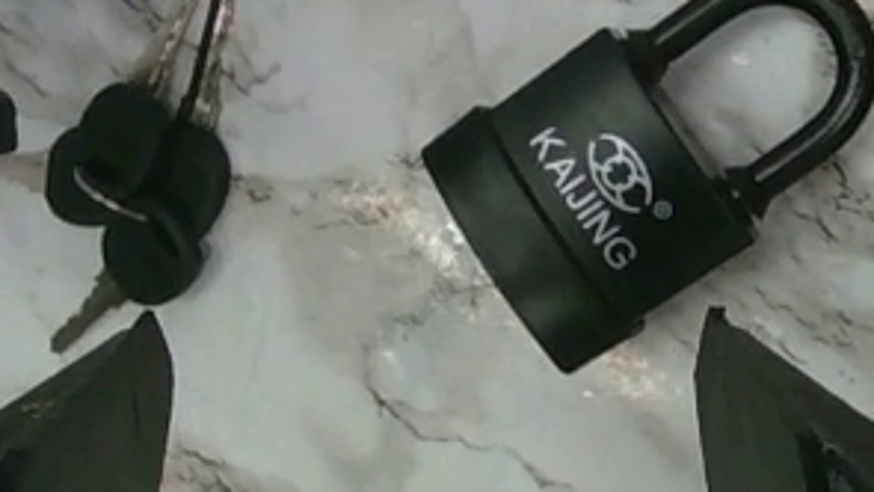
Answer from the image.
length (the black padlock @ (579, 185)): 8.8 cm
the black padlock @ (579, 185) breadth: 5.0 cm
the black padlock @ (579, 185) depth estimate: 23.0 cm
